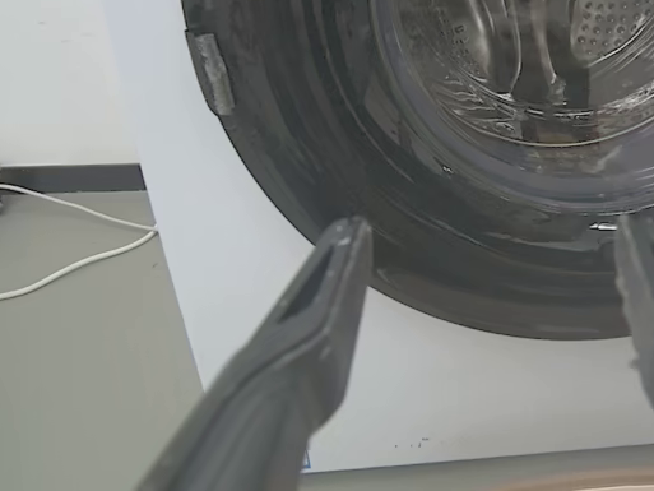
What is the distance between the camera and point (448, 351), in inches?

I'd say 21.0in.

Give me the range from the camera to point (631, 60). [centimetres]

Estimated at 40.9cm.

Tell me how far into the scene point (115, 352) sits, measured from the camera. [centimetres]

About 88.9cm from the camera.

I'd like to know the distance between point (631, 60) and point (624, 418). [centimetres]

Roughly 36.0cm.

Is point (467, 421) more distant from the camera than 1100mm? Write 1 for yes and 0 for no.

0

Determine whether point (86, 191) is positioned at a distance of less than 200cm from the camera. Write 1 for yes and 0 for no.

1

